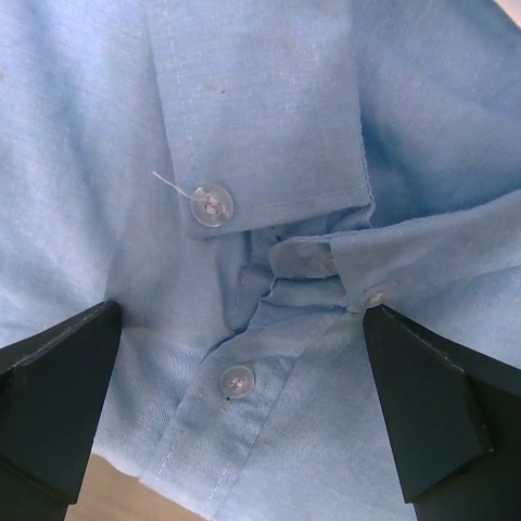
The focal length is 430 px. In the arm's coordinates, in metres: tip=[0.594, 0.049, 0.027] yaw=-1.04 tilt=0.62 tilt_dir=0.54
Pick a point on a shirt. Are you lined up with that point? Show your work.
Shirt: pixel (257, 141)
Going straight down, the gripper lands at: (240, 311)
Gap right in the picture ≈ 0.006 m
Gap up in the picture ≈ 0.057 m
Picture right, in the arm's axes = (cos(yaw), sin(yaw)) = (cos(-1.04), sin(-1.04)) = (0.506, -0.862)
Picture up, in the arm's axes = (-sin(yaw), cos(yaw)) = (0.862, 0.506)
Move = gap right × picture right + gap up × picture up = 0.006 × (0.506, -0.862) + 0.057 × (0.862, 0.506) = (0.052, 0.024) m
Goal = tip + move = (0.594, 0.049) + (0.052, 0.024) = (0.646, 0.073) m
Distance to move = √(0.052² + 0.024²) = 0.057 m
Lined up (within 0.02 m)? 0.057 ≥ 0.02, so no
